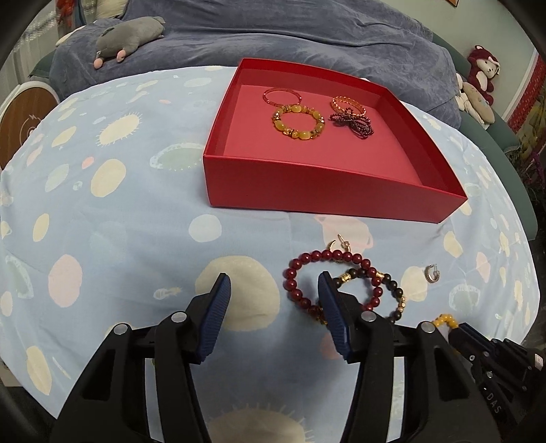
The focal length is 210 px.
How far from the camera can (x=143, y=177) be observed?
16.0 centimetres

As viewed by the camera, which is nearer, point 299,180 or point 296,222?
point 299,180

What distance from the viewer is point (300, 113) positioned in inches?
9.67

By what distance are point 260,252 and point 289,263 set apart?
21 millimetres

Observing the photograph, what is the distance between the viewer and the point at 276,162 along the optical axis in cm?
11.7

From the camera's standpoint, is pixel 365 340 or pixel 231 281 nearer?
pixel 365 340

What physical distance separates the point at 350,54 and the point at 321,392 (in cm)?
126.8

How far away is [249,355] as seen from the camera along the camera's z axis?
4.18 inches

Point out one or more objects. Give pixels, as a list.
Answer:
- red bracelet (296, 294)

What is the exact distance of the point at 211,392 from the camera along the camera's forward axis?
0.294 ft

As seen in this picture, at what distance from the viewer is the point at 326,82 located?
0.886 ft

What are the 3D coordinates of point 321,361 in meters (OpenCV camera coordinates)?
(0.030, 0.088, 0.109)

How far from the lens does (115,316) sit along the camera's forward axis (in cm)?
10.1

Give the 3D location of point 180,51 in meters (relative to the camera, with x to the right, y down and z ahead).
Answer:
(-0.370, -0.677, 0.568)

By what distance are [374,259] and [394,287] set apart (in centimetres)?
2.8

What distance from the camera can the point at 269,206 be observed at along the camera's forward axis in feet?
0.507

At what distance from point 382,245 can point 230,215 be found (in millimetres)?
125

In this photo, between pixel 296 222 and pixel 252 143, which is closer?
pixel 296 222
